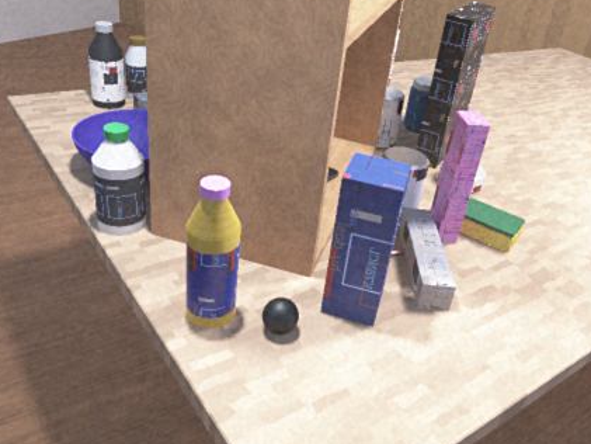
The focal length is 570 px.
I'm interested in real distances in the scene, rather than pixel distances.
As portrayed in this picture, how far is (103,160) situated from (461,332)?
1.653 ft

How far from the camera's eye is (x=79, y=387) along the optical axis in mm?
1505

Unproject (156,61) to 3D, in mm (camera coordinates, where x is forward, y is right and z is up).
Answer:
(680, -162, 188)

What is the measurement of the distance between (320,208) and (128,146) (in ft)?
0.87

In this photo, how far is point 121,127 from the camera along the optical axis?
2.490ft

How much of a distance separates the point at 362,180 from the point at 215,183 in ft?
0.51

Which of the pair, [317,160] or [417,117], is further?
[417,117]

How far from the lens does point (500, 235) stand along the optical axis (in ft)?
2.81

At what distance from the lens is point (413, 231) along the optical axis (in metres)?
0.81

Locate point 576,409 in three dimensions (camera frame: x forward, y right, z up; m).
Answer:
(1.565, 0.793, -0.531)

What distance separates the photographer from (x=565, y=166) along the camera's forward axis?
3.832 ft

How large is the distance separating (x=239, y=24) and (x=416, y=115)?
26.20 inches

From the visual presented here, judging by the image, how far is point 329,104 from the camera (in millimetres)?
637

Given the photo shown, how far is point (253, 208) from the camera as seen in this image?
2.432 ft

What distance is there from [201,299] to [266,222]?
0.14 m

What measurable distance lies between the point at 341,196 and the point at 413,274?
0.21 metres

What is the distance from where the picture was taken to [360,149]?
109.2 cm

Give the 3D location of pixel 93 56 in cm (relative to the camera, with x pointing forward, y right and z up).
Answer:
(110.7, -37.9, 31.2)

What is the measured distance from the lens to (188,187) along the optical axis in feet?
2.48
